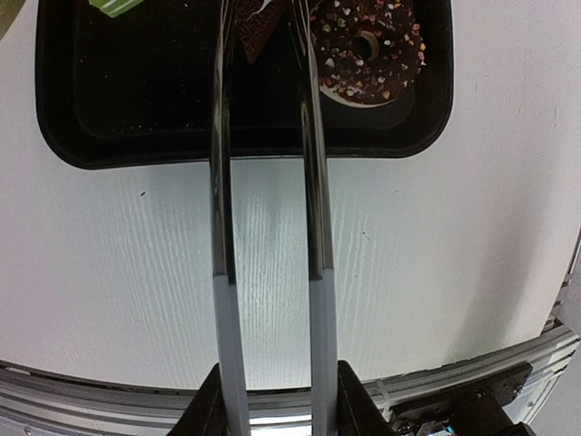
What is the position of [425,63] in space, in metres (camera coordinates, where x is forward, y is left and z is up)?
(0.163, -0.087, 0.096)

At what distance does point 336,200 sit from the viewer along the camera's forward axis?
0.193 m

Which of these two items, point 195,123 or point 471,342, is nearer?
point 195,123

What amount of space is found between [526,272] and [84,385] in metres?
0.439

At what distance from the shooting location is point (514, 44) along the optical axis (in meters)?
0.168

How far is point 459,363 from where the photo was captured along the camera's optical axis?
0.264 meters

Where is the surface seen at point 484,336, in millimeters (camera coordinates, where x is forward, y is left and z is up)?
(258, -204, -120)

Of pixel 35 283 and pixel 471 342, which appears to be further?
pixel 471 342

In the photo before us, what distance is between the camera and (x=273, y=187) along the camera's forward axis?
0.186m

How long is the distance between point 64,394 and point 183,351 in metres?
0.155

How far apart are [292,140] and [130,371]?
226 mm

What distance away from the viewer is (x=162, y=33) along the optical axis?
0.486ft

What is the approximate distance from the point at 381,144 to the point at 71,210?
0.200 metres

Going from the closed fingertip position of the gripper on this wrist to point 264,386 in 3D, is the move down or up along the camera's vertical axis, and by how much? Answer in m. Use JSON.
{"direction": "down", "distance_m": 0.091}

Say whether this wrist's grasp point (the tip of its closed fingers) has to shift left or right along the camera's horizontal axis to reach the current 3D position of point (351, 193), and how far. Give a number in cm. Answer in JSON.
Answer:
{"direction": "right", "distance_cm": 4.3}

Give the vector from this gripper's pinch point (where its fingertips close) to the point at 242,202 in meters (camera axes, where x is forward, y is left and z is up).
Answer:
(0.094, 0.024, 0.062)

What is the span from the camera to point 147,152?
0.151 meters

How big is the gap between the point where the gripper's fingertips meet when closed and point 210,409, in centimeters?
3.1

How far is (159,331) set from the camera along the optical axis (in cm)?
21.1

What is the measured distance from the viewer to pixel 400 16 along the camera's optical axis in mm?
132

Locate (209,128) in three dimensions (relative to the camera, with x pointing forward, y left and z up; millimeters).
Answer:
(167, 42, 50)

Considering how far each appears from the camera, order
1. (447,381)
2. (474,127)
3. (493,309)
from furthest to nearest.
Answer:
1. (447,381)
2. (493,309)
3. (474,127)

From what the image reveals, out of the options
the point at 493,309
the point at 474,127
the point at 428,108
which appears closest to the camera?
the point at 428,108

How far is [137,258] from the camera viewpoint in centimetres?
19.1

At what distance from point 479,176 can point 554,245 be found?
0.146 m

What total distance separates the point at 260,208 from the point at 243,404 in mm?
129

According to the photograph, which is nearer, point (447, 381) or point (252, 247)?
point (252, 247)
